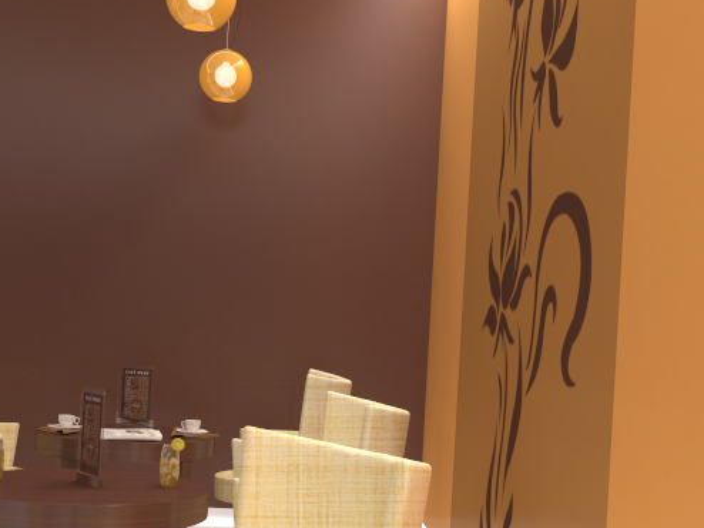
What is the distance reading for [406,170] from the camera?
7.85m

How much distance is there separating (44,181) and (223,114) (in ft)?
3.75

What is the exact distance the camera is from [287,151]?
25.6ft

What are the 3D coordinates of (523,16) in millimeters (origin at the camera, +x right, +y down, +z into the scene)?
(671, -963, 4989)

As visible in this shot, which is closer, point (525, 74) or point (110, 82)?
point (525, 74)

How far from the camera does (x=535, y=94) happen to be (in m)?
4.62

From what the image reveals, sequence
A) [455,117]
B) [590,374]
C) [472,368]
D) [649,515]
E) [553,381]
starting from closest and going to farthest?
[649,515] → [590,374] → [553,381] → [472,368] → [455,117]

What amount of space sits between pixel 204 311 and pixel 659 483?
17.1ft

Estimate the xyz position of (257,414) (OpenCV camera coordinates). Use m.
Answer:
(-0.58, 0.92, 7.74)

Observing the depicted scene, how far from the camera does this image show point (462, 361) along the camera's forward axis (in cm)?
618

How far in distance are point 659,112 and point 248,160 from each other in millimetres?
5019

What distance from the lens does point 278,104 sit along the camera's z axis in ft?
25.7

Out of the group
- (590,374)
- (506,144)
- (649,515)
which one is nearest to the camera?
(649,515)

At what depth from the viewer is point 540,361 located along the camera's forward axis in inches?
165

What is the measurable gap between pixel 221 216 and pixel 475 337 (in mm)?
2484

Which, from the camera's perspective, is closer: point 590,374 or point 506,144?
point 590,374

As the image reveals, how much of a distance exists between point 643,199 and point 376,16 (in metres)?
5.05

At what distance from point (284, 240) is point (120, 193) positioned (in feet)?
3.38

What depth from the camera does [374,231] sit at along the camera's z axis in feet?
25.7

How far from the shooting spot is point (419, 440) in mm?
7788

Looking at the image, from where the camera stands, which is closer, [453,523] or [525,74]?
[525,74]

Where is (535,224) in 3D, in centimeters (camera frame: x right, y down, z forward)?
(65, -14, 446)

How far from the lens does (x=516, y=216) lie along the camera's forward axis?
16.0 feet
